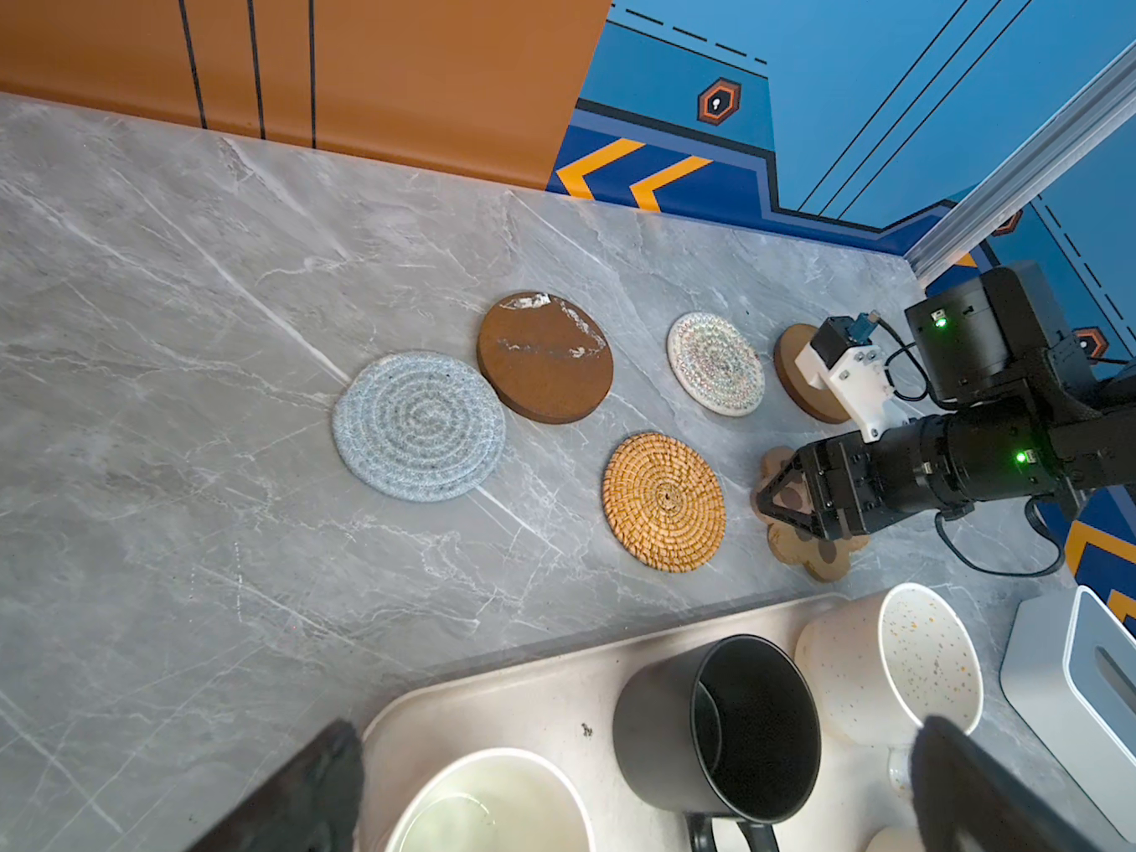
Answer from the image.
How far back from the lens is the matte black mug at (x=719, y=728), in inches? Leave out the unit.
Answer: 14.7
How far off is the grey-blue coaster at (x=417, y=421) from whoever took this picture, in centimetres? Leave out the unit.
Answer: 37.6
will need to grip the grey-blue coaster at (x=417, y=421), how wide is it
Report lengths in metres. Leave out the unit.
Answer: 0.103
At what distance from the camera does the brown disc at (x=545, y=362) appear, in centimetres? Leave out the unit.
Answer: 43.8
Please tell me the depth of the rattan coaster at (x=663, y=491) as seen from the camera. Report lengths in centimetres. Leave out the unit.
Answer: 44.1
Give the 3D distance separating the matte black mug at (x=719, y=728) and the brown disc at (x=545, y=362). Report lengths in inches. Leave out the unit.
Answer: 10.8
